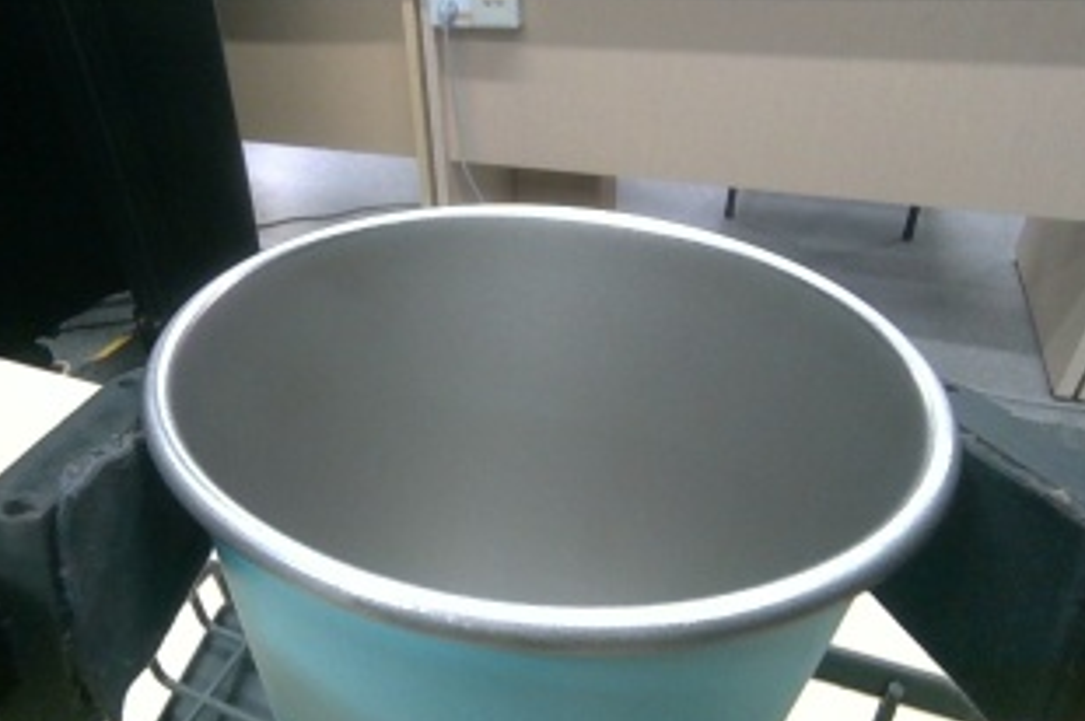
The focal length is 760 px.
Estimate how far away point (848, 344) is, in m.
0.089
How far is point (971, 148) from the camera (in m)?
1.160
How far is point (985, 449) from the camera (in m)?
0.074
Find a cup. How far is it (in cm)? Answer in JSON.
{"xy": [551, 502], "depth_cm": 14.3}
